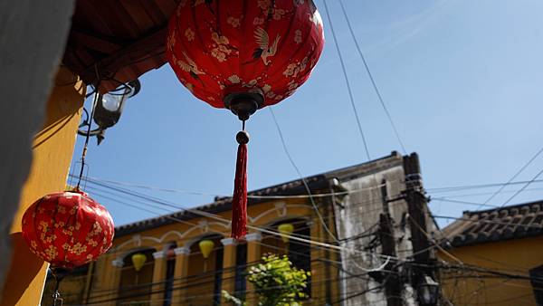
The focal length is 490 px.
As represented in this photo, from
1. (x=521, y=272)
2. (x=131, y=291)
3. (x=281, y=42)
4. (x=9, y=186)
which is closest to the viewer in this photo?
(x=9, y=186)

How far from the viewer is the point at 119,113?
4.91m

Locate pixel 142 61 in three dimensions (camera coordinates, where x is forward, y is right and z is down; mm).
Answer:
(3701, -976, -695)

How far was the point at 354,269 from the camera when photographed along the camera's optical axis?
40.1 feet

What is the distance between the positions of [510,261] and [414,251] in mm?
4573

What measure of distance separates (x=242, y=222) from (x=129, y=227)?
13873 mm

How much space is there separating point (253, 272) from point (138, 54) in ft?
25.8

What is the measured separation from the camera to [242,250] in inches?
541

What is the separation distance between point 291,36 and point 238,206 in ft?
2.87

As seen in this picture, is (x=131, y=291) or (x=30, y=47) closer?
(x=30, y=47)

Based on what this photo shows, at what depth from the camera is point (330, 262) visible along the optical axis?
11.8 m

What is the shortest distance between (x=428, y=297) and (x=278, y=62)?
720 centimetres

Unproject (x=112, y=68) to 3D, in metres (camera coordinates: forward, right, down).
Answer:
(3.79, -1.23, -0.66)

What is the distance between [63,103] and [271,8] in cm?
247

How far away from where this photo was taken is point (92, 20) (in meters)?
3.52

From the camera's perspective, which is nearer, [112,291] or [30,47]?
[30,47]

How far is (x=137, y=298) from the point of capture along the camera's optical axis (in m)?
14.6

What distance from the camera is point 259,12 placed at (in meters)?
2.19

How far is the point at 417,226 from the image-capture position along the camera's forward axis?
30.4ft

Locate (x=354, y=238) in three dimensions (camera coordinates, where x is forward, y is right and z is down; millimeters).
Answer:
(11578, 1960, 2024)

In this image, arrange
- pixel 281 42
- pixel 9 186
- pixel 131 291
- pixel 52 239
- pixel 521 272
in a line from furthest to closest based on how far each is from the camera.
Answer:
pixel 131 291
pixel 521 272
pixel 52 239
pixel 281 42
pixel 9 186

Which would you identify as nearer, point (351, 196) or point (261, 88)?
point (261, 88)

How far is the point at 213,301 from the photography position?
44.3ft
